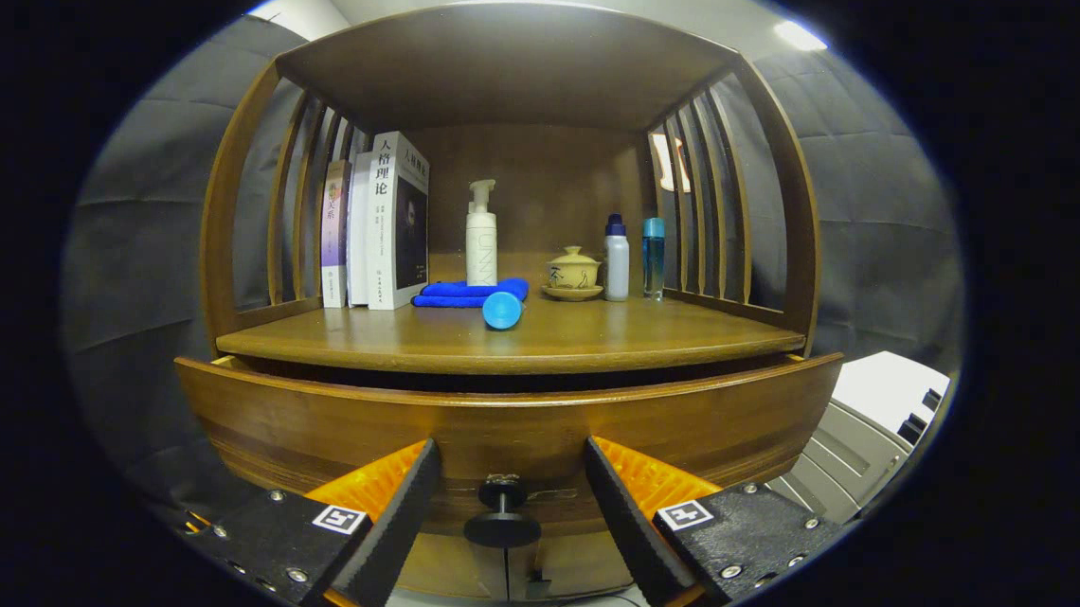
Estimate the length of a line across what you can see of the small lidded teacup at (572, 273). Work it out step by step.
True span ≈ 6.9 cm
Edges: (548, 273), (598, 273)
Span in the image = 598 − 548 = 50 px
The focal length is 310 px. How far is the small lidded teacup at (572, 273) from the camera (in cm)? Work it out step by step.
Distance from the camera = focal length × true span ÷ span in the image = 310 × 6.9 ÷ 50 = 42.8 cm
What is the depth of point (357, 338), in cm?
22.2
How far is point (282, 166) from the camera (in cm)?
24.8
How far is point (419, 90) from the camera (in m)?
0.326
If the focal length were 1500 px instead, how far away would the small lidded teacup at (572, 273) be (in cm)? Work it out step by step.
Distance from the camera = focal length × true span ÷ span in the image = 1500 × 6.9 ÷ 50 = 207.0 cm
